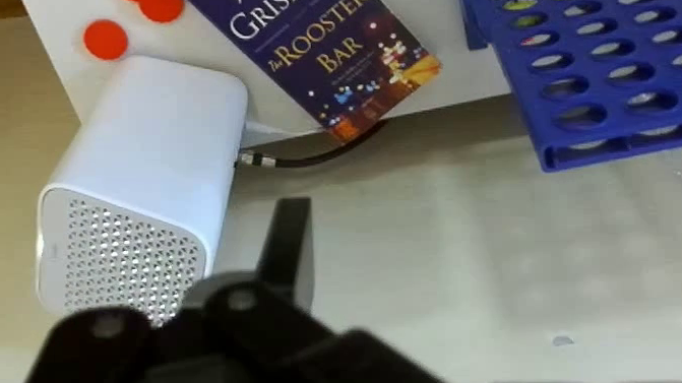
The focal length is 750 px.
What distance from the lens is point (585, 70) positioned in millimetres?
403

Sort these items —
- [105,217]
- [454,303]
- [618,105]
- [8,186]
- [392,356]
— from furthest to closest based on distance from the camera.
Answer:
[8,186] > [454,303] > [105,217] > [618,105] > [392,356]

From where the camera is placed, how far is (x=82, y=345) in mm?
106

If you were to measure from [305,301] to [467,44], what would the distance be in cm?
47.7

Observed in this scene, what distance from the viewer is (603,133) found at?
35.2cm

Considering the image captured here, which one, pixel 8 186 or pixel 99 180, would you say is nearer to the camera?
pixel 99 180

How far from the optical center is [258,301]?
0.385ft

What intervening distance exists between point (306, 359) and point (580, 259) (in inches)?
17.79

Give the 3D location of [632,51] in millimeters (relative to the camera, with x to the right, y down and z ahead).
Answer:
(164, -79, 408)

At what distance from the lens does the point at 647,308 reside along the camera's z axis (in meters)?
0.470

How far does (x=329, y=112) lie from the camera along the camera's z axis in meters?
0.589

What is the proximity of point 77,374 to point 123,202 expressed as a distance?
1.112 ft

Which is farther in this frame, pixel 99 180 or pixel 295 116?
pixel 295 116

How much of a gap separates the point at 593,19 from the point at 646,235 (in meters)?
0.166

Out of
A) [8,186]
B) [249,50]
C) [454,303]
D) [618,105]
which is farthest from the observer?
[8,186]

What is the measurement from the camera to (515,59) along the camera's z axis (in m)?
0.431

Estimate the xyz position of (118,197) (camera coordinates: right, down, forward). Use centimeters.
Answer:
(-12.5, 0.3, 43.0)

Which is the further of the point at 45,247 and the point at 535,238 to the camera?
the point at 535,238

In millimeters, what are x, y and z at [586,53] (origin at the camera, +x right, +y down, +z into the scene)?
(142, -79, 417)

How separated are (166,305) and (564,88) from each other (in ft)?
0.868

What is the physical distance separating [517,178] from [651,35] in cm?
20.2

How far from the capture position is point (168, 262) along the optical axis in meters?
0.441

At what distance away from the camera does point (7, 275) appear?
0.591 metres
